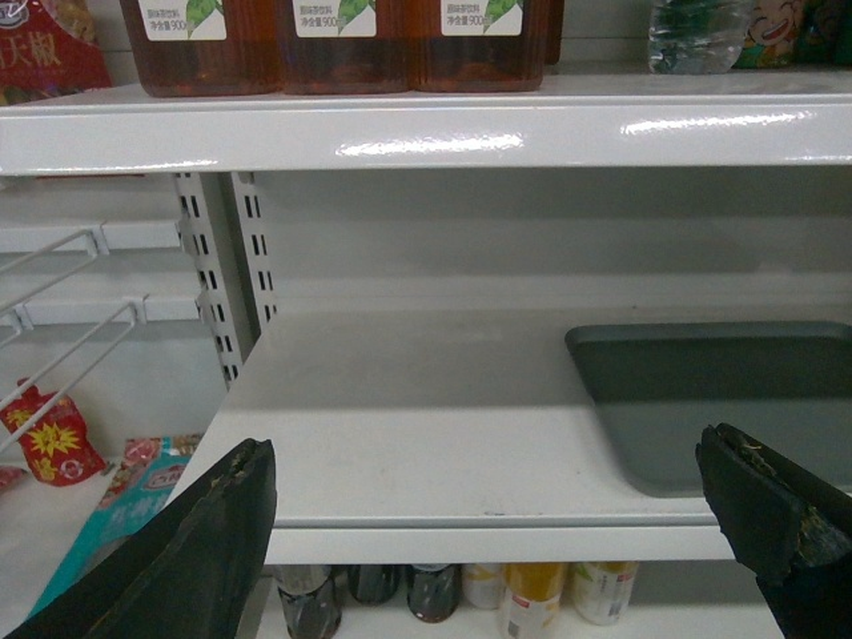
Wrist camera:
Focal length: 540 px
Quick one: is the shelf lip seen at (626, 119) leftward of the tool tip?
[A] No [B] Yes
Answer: [A]
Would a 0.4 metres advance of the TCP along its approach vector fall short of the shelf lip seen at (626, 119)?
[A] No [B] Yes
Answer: [A]
